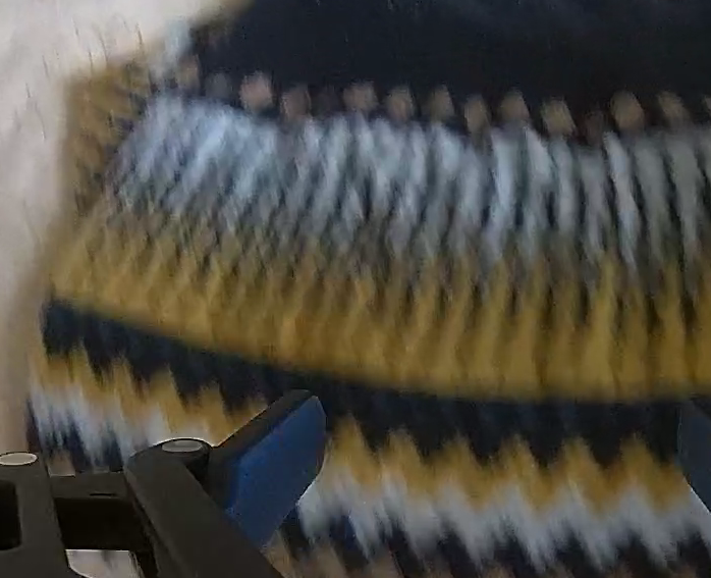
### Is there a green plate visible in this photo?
No, there is not.

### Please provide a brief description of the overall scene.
The photo is a blurred close-up of a knitted textile with dark, mustard yellow and whitish bands, lying on a pale surface. Part of a black gripper with a blue fingertip is visible at the lower left, and another dark blue tip appears at the right edge.

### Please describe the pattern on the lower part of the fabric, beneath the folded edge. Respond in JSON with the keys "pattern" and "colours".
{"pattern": "zigzag bands", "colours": ["black", "mustard yellow", "white"]}

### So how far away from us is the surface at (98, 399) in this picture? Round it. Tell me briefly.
About 25 cm.

